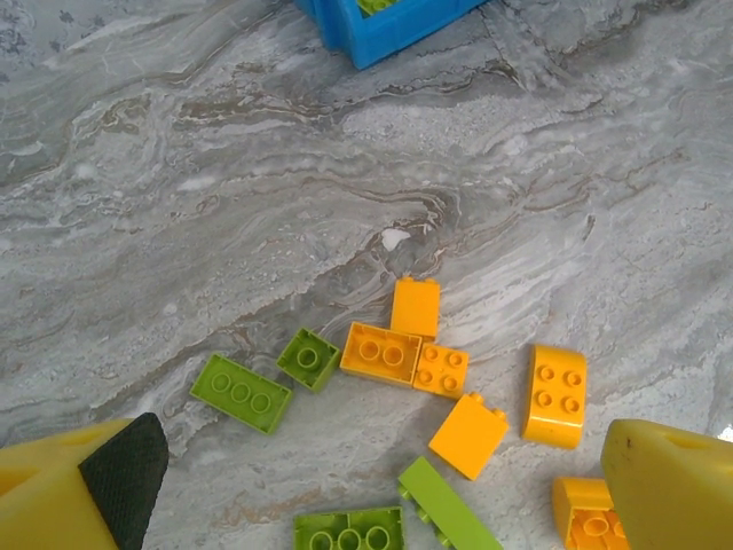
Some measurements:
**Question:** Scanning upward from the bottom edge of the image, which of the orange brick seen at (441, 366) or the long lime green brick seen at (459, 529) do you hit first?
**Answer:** the long lime green brick

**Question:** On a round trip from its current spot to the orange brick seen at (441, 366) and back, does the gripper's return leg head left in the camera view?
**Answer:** yes

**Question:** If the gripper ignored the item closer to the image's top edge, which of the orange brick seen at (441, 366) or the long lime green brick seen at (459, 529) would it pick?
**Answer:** the long lime green brick

